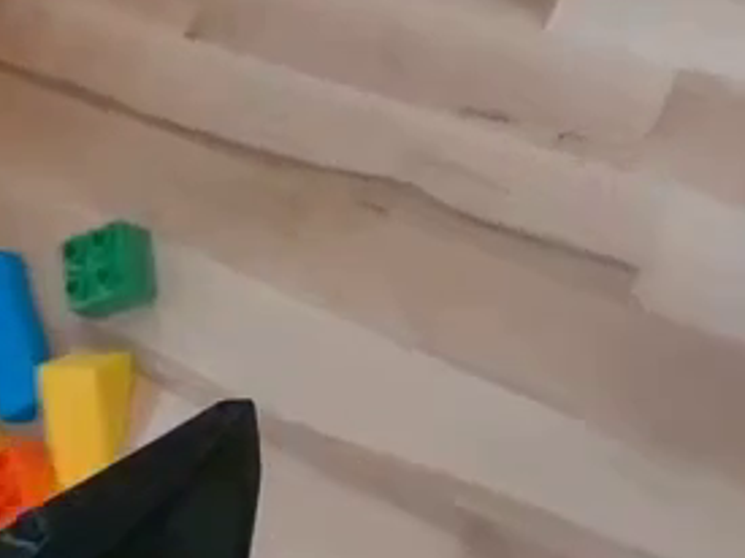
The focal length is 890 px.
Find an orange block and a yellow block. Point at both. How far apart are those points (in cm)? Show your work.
Orange block: pixel (6, 480), depth ≈ 35.8 cm
Yellow block: pixel (90, 377), depth ≈ 35.3 cm
Offset across the image ≈ 5.6 cm
Depth offset = 35.8 − 35.3 = 0.5 cm
Total distance = √(offset across the image² + depth offset²) = √(5.6² + 0.5²) = 5.6 cm
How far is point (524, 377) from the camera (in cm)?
31.5
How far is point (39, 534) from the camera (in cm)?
7.0
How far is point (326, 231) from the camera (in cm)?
35.4
